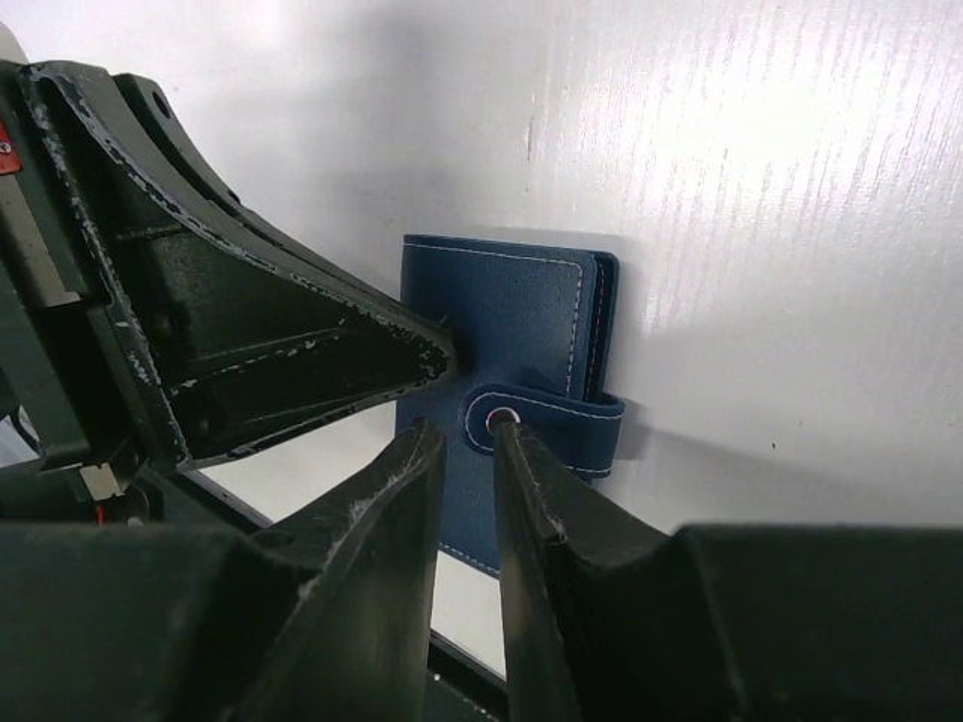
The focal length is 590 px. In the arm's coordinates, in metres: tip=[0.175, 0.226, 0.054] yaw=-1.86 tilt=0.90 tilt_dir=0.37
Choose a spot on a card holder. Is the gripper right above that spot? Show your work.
Card holder: pixel (527, 309)
Where the gripper would land: (564, 391)
Offset right in the image ≈ -0.002 m
Offset up in the image ≈ 0.028 m
Image right, in the arm's axes = (cos(yaw), sin(yaw)) = (cos(-1.86), sin(-1.86)) = (-0.285, -0.958)
Image up, in the arm's axes = (-sin(yaw), cos(yaw)) = (0.958, -0.285)
Move = offset right * image right + offset up * image up = -0.002 * (-0.285, -0.958) + 0.028 * (0.958, -0.285) = (0.027, -0.006) m
Target = tip + move = (0.175, 0.226) + (0.027, -0.006) = (0.202, 0.220) m
Distance to move = sqrt(0.027^2 + (-0.006)^2) = 0.028 m
Lined up (within 0.02 m)? 0.028 >= 0.02, so no
